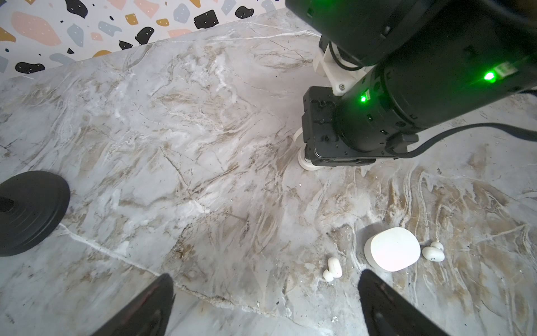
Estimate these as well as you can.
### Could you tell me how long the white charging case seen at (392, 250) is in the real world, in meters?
roughly 0.063 m

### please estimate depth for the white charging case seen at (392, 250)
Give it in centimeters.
roughly 21.8 cm

